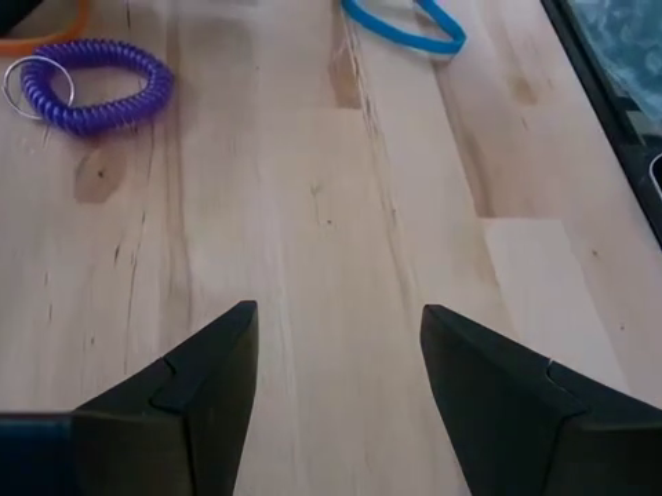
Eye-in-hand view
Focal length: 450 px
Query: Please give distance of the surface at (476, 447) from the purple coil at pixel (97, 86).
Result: 184 mm.
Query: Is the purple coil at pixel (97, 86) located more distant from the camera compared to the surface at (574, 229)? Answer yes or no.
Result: No.
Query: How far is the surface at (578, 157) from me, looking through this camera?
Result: 234 mm.
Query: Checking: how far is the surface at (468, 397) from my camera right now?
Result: 86 mm.
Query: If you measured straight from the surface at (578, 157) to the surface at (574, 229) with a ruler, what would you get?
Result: 46 mm.
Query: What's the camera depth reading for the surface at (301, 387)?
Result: 146 mm.
